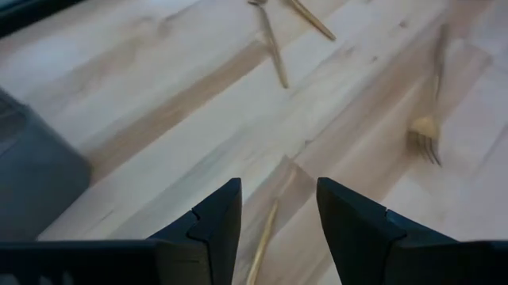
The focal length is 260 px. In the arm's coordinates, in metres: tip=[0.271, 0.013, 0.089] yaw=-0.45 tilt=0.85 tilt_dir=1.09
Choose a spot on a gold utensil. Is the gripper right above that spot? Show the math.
Gold utensil: pixel (262, 241)
Spot straight below the gripper: (265, 231)
Error right in the picture ≈ -0.003 m
Error up in the picture ≈ -0.008 m
Picture right, in the arm's axes = (cos(yaw), sin(yaw)) = (cos(-0.45), sin(-0.45)) = (0.900, -0.435)
Picture up, in the arm's axes = (-sin(yaw), cos(yaw)) = (0.435, 0.900)
Move = error right × picture right + error up × picture up = -0.003 × (0.900, -0.435) + (-0.008) × (0.435, 0.900) = (-0.006, -0.006) m
New position = tip + move = (0.271, 0.013) + (-0.006, -0.006) = (0.265, 0.007) m
Length of the move = √((-0.006)² + (-0.006)²) = 0.008 m
Lined up (within 0.02 m)? 0.008 < 0.02, so yes
